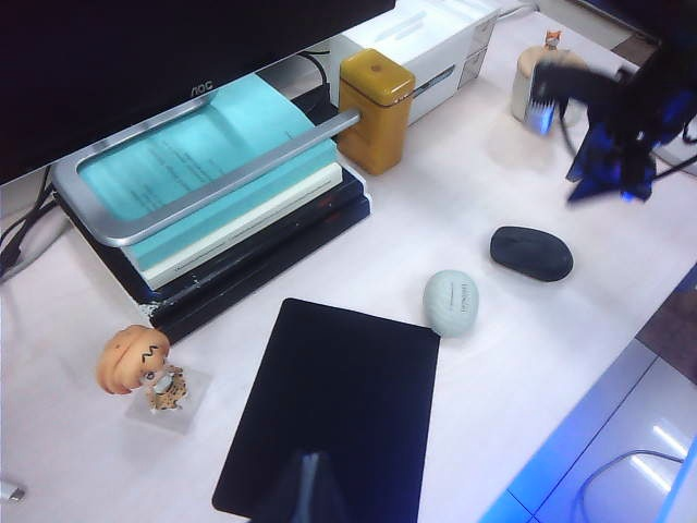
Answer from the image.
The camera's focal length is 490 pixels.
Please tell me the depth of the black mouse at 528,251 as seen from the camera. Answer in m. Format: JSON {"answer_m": 0.589}
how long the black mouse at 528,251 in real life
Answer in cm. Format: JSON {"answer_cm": 9.6}
